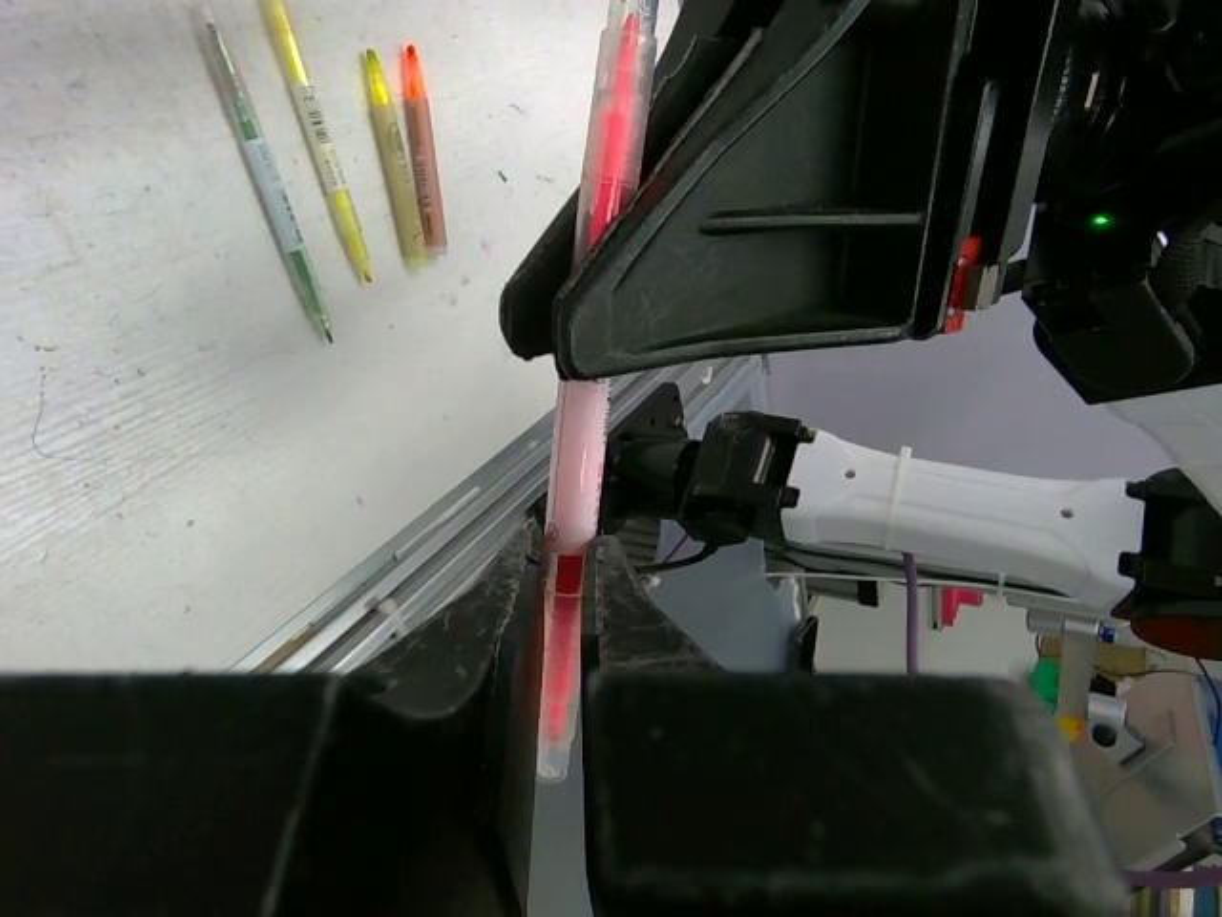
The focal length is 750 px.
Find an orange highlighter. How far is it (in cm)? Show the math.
Position in the image: (422, 144)
Edge pixels: (408, 47), (437, 253)
Size in the image = √((437 - 408)² + (253 - 47)²) = 208 px
Actual size ≈ 10.5 cm
Distance from the camera = focal length · actual size / size in the image = 750 · 10.5 / 208 = 37.9 cm
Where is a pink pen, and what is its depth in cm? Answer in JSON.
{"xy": [631, 46], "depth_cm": 11.9}
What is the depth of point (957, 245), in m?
0.148
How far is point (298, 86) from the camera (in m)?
0.337
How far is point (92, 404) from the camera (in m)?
0.284
